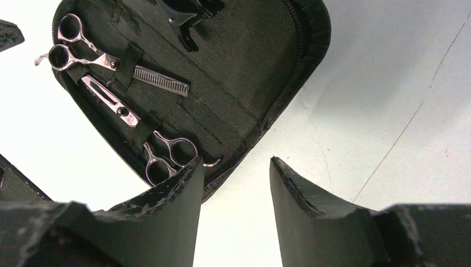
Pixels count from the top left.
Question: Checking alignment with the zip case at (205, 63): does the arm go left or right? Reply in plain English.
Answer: Going by the photo, left.

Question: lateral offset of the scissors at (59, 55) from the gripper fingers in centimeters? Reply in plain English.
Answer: 16.9 cm to the left.

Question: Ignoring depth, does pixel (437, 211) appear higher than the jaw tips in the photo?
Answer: No.

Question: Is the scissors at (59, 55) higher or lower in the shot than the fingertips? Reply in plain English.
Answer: The scissors at (59, 55) is higher in the shot.

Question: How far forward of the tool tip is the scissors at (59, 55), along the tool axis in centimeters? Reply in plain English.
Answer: Around 11.9 cm forward.

